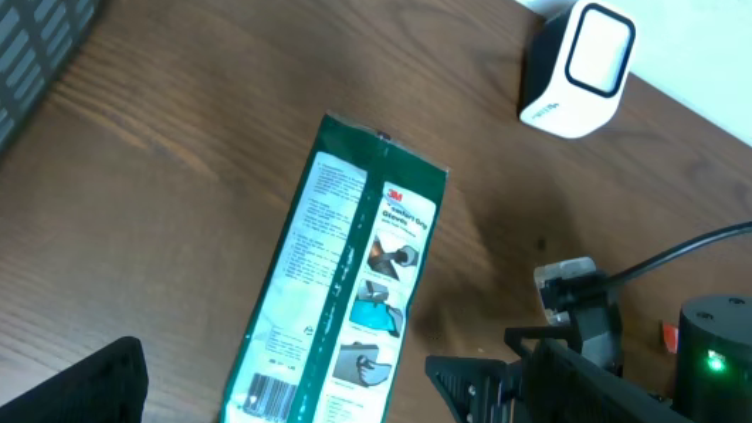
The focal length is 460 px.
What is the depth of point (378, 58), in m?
0.474
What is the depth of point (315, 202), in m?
0.411
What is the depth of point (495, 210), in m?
0.482
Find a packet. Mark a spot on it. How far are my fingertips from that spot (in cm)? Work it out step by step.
Where the fingertips would meet: pixel (327, 363), depth ≈ 9.5 cm
Packet: pixel (311, 379), depth ≈ 37.2 cm
Ahead = object depth - fingertip depth = 37.2 - 9.5 = 27.7 cm
Right of the fingertips ≈ -1.6 cm
Down from the fingertips ≈ 11.1 cm
Distance = √(ahead² + right² + down²) = √(27.7² + (-1.6)² + 11.1²) = 29.9 cm
